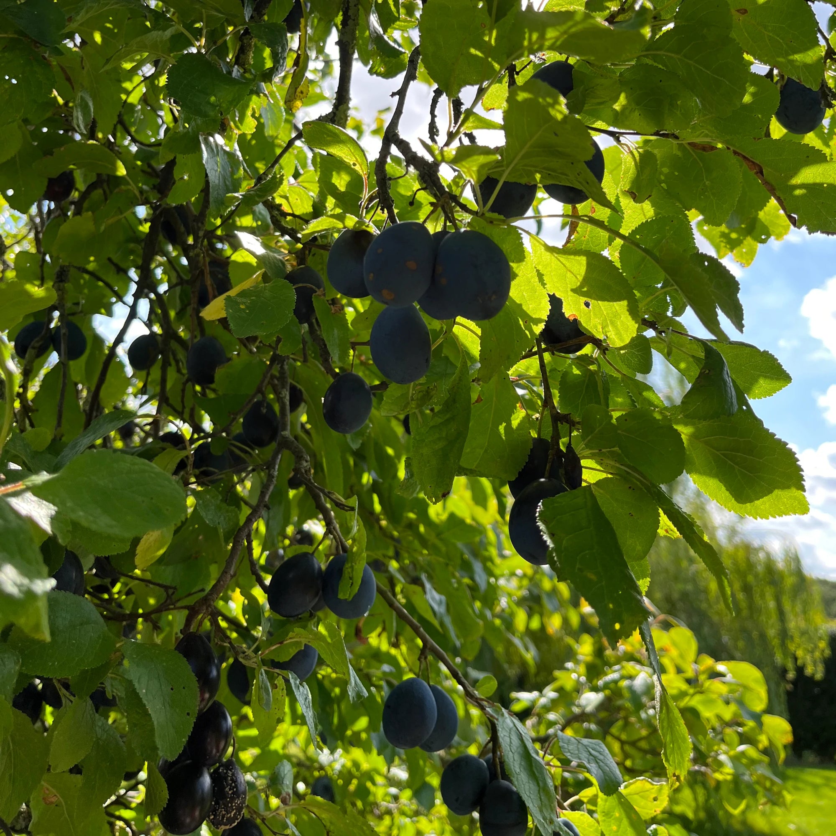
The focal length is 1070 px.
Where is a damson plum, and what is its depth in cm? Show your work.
Location: (473, 274)
Edges: (455, 232), (490, 317)
Size in the image = sqrt((490 - 455)^2 + (317 - 232)^2) = 92 px
Actual size ≈ 3.4 cm
Depth = focal length * actual size / size in the image = 1070 * 3.4 / 92 = 39.5 cm
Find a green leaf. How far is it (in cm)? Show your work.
Location: (113, 493)
Edges: (33, 486), (184, 505)
Size in the image = sqrt((184 - 33)^2 + (505 - 486)^2) = 152 px
Actual size ≈ 4.6 cm
Depth = focal length * actual size / size in the image = 1070 * 4.6 / 152 = 32.4 cm
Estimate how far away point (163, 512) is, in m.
0.33
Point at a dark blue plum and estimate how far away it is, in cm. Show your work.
Location: (399, 264)
Edges: (384, 304), (414, 220)
Size in the image = sqrt((414 - 384)^2 + (304 - 220)^2) = 89 px
Actual size ≈ 3.3 cm
Depth = focal length * actual size / size in the image = 1070 * 3.3 / 89 = 39.7 cm
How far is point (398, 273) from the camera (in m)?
0.40
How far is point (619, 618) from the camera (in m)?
0.39
